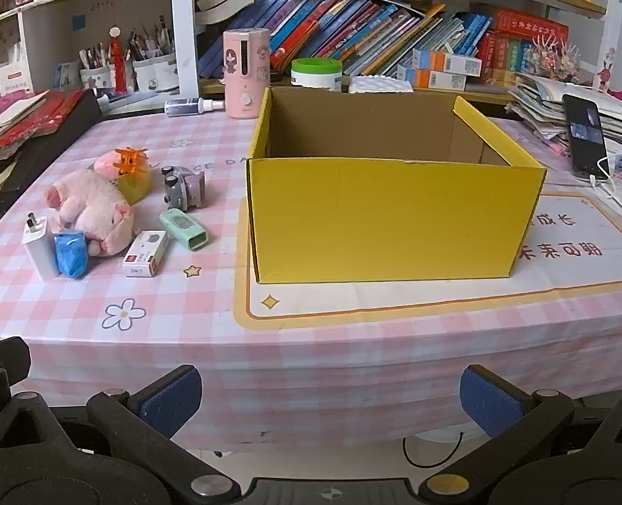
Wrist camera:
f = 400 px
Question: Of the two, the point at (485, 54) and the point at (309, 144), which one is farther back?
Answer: The point at (485, 54)

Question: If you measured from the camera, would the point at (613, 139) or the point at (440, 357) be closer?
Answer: The point at (440, 357)

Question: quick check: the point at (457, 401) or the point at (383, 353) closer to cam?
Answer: The point at (383, 353)

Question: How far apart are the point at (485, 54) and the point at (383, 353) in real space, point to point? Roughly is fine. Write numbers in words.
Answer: Eight hundred twenty-three millimetres

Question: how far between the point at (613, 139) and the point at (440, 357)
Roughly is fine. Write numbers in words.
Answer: Six hundred twenty-nine millimetres

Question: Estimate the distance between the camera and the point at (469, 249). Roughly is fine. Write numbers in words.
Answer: Three hundred forty-two millimetres

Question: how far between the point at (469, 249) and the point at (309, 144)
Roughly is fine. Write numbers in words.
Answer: Two hundred fifty-two millimetres

